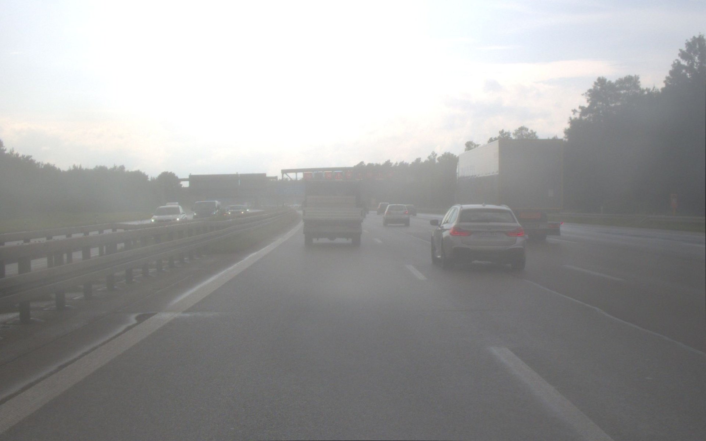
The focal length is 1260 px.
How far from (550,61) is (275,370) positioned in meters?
38.1

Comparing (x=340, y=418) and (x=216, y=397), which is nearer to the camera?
(x=340, y=418)

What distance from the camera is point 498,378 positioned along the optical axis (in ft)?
35.5

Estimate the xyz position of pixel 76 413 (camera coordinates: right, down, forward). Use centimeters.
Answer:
(-195, 140, 897)

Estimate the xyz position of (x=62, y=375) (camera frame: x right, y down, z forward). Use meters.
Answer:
(-2.49, 1.36, 10.88)

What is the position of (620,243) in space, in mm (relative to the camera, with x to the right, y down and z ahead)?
(10261, 1041, 47820)

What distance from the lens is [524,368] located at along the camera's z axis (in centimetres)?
1139

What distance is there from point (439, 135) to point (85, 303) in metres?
30.7

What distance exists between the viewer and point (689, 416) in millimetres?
9085

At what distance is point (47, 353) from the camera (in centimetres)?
1265

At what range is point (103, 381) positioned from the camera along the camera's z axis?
10.5m

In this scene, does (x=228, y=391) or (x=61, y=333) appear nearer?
(x=228, y=391)

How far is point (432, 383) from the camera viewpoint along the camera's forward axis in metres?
10.7

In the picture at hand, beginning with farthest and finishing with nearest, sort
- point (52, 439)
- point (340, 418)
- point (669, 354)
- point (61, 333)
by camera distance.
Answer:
point (61, 333) > point (669, 354) > point (340, 418) > point (52, 439)

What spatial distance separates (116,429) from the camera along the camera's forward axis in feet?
27.8

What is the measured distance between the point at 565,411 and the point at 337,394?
1.85 metres

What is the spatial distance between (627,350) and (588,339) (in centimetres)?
62

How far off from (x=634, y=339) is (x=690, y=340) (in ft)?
2.04

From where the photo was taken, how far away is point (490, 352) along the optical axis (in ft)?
41.5

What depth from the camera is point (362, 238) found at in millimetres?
42070

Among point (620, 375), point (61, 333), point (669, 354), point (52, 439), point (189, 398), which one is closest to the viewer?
point (52, 439)

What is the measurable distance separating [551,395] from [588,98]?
128 ft

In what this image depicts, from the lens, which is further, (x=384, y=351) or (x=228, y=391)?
(x=384, y=351)
